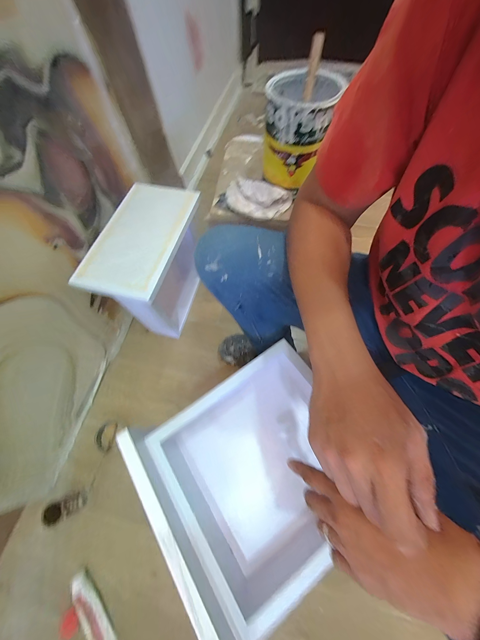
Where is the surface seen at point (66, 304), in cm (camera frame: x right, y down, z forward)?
(-44.6, -4.1, 56.4)

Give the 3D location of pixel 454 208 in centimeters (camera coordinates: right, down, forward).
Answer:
(18.1, -9.4, 18.4)

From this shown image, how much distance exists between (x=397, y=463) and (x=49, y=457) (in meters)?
0.808

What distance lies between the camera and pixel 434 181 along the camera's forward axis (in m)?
0.193

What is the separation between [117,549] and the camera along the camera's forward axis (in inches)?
22.88

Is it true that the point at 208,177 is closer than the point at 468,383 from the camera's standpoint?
No

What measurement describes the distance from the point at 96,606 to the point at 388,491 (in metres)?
0.786

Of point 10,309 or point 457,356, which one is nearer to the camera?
point 457,356

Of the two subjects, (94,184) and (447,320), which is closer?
(447,320)

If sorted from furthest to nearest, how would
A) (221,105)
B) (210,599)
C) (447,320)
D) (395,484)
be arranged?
1. (221,105)
2. (210,599)
3. (447,320)
4. (395,484)

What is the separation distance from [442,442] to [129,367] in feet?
2.649

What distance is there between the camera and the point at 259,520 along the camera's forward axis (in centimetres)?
40.4

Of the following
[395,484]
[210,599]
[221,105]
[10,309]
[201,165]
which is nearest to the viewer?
[395,484]

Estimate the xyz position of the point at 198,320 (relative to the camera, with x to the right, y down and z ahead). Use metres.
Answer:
(-0.155, 0.002, 0.825)

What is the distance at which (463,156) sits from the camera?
17.1cm

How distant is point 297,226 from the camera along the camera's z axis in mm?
315

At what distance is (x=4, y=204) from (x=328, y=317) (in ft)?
1.939

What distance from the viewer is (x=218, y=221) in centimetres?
60.4

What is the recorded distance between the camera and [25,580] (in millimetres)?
545

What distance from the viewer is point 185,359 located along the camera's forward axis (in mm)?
775

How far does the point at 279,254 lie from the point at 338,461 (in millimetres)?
268

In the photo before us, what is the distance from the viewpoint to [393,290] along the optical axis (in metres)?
0.276

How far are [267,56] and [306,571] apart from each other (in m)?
2.527
